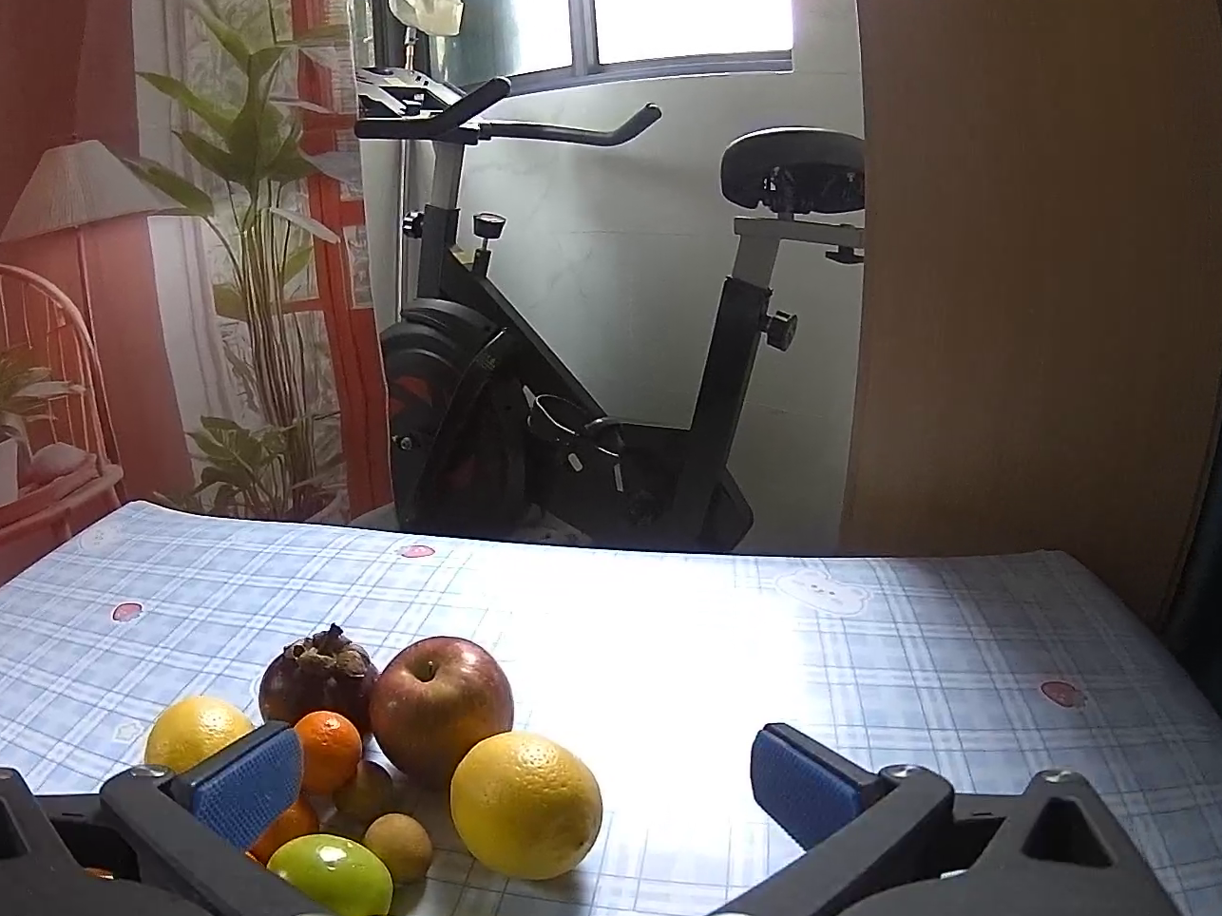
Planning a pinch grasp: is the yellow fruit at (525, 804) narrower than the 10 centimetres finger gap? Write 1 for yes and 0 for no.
1
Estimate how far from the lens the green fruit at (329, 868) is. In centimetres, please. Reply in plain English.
From the viewpoint of this photo, the green fruit at (329, 868) is 22.5 centimetres away.
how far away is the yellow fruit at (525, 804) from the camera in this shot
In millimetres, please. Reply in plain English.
The z-distance from the camera to the yellow fruit at (525, 804) is 248 millimetres.
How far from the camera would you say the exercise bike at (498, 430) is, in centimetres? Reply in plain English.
The exercise bike at (498, 430) has a depth from the camera of 124.4 centimetres.
